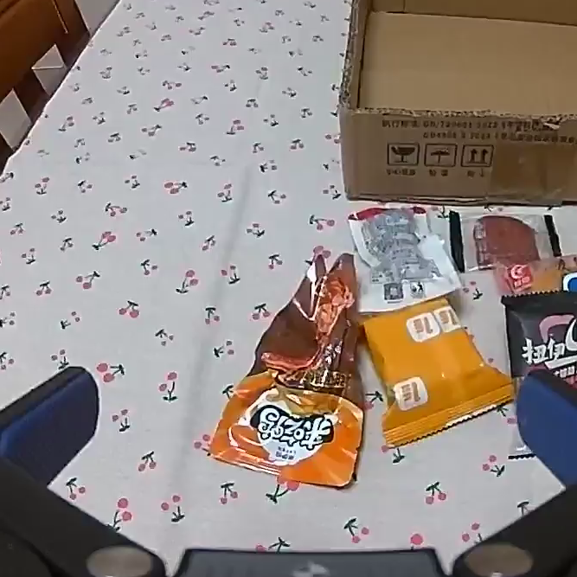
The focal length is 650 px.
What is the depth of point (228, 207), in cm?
44.4
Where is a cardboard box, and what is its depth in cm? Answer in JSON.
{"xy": [491, 79], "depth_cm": 51.6}
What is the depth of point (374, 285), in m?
0.369
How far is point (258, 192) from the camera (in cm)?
45.2
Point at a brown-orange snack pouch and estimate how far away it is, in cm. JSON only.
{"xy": [295, 415], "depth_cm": 32.9}
